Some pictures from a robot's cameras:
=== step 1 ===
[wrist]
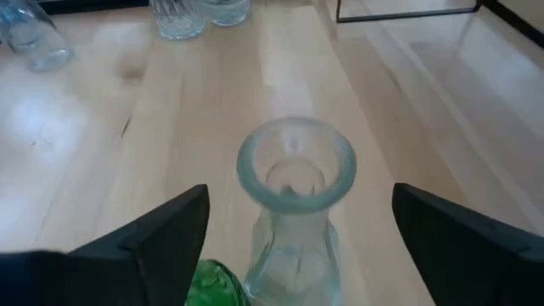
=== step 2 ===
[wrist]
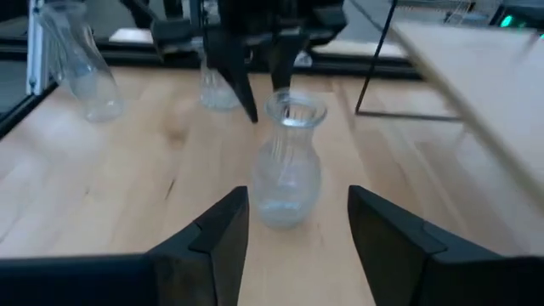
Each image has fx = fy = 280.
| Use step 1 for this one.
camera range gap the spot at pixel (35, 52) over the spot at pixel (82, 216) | 14 cm |
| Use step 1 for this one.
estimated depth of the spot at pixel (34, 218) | 22 cm |
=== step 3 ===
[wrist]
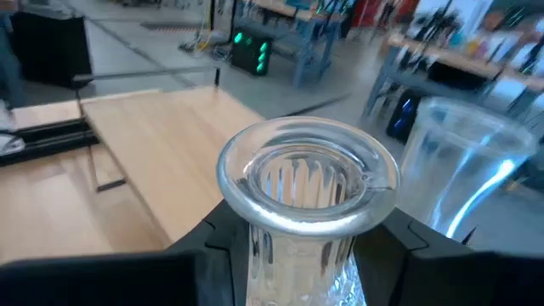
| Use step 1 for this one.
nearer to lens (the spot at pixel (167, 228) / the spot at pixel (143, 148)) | the spot at pixel (167, 228) |
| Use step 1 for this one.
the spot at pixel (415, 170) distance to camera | 23 cm |
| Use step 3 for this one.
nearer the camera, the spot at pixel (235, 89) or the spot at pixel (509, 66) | the spot at pixel (509, 66) |
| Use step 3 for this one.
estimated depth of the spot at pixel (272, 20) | 339 cm |
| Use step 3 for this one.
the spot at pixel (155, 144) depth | 30 cm |
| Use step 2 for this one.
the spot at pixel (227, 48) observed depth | 24 cm |
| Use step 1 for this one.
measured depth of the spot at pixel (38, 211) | 22 cm |
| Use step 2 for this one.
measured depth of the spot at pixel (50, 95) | 44 cm |
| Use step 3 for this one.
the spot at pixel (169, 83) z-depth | 272 cm |
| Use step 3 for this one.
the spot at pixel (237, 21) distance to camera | 342 cm |
